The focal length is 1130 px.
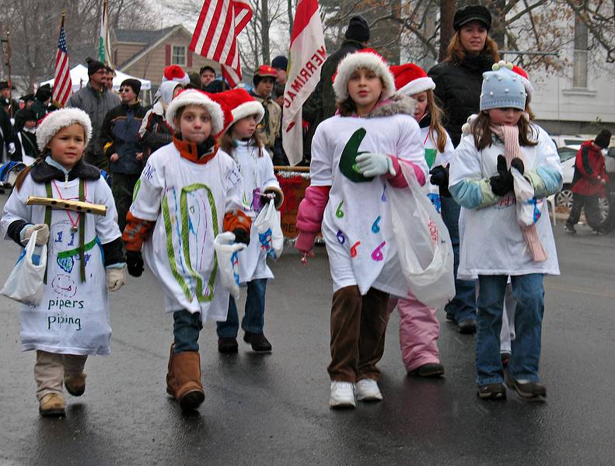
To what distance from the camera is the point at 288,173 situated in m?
13.0

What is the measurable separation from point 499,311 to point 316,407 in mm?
1144

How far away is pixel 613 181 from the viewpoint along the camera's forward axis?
781 inches

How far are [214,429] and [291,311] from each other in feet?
11.4

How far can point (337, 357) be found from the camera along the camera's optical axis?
5926 mm

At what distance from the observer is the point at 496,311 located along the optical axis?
616 cm

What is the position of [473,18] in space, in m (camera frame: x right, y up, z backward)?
(1.17, 1.51, -7.95)

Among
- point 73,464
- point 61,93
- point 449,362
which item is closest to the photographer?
point 73,464

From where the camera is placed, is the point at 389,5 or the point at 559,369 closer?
the point at 559,369

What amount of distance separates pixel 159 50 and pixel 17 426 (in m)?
74.7

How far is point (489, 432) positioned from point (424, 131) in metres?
2.62

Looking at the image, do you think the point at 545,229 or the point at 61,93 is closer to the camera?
the point at 545,229

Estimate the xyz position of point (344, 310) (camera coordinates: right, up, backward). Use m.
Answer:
(0.19, -0.40, -5.88)

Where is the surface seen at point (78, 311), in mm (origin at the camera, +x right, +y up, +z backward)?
(-1194, -411, -5875)

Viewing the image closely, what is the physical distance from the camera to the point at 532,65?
27891mm

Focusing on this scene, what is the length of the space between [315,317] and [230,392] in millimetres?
2456

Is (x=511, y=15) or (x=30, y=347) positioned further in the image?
(x=511, y=15)

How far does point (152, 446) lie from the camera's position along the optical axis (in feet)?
17.1

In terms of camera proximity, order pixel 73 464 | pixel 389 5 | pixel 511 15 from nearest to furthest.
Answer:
pixel 73 464 < pixel 389 5 < pixel 511 15

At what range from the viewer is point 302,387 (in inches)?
252

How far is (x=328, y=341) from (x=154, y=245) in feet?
6.61

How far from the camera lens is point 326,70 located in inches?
455

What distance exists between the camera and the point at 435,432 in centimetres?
545
